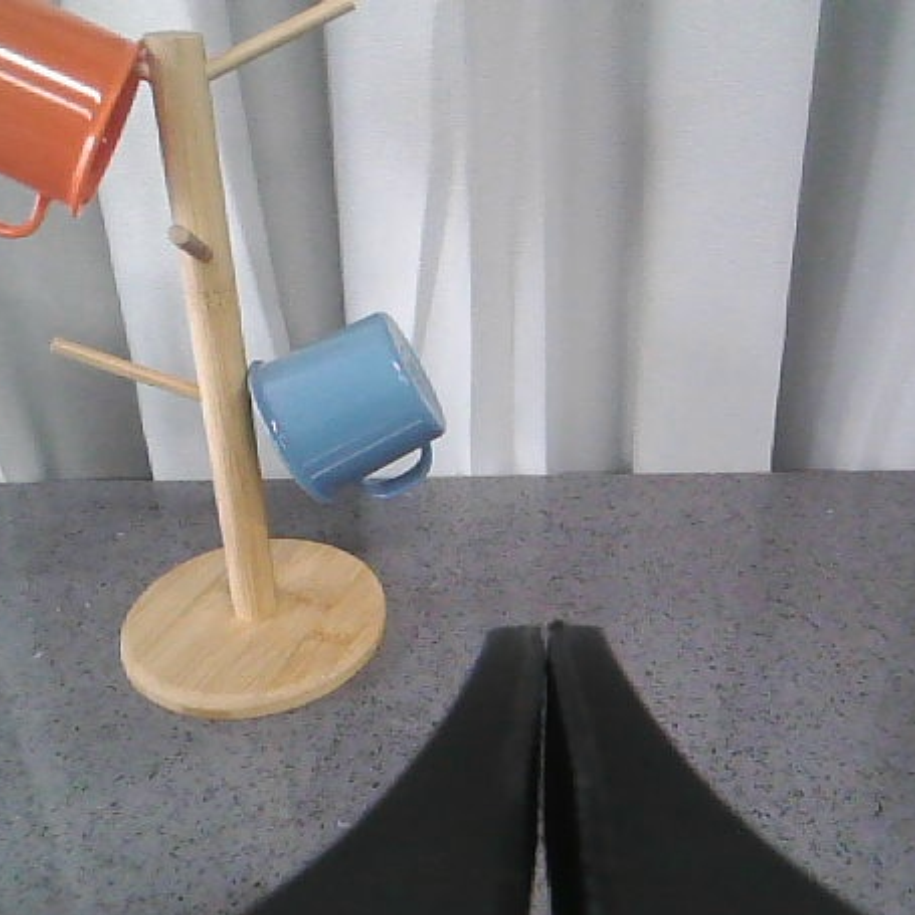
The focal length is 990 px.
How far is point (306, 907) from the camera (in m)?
0.061
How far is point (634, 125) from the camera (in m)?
0.568
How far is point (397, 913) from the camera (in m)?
0.061
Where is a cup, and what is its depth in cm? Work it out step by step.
Location: (348, 403)
Endpoints: (279, 447), (430, 386)
Apparent size = √((430 − 279)² + (447 − 386)²) = 163 px
Physical size ≈ 7.4 cm
Distance from the camera = focal length × physical size ÷ apparent size = 990 × 7.4 ÷ 163 = 44.9 cm
